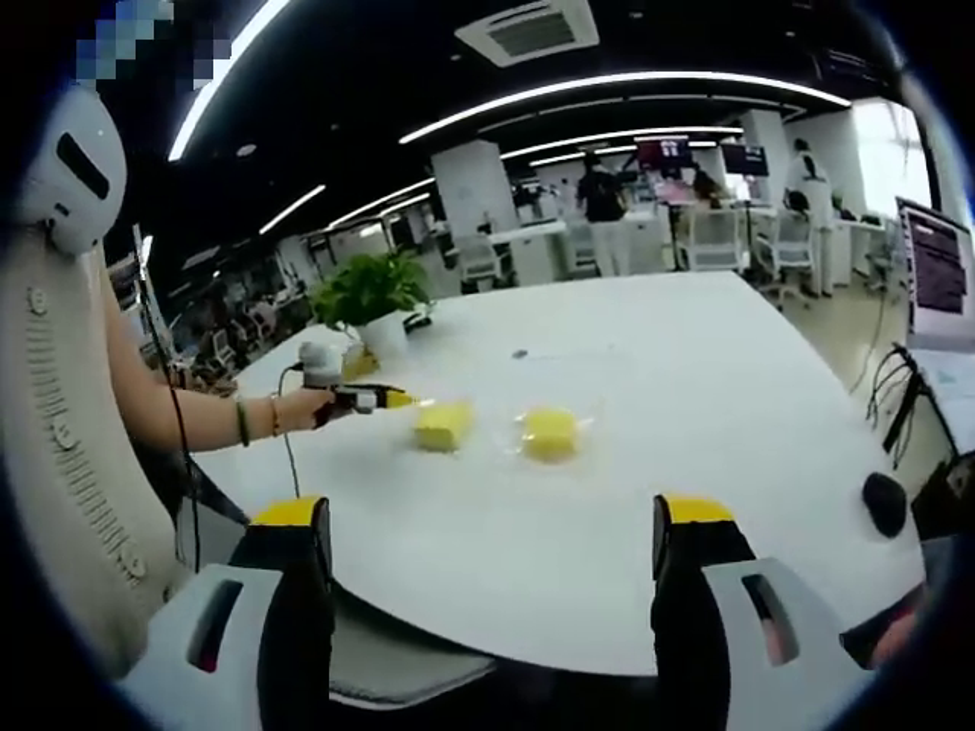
Q: In the image, does the potted plant appear up or down from the square yellow silicone block at (442,427)?
A: up
Q: Is the square yellow silicone block at (442,427) under 7 in across?
A: Yep
Q: Is the square yellow silicone block at (442,427) a place that the potted plant reaches by moving closer to the camera or farther from the camera?
A: closer
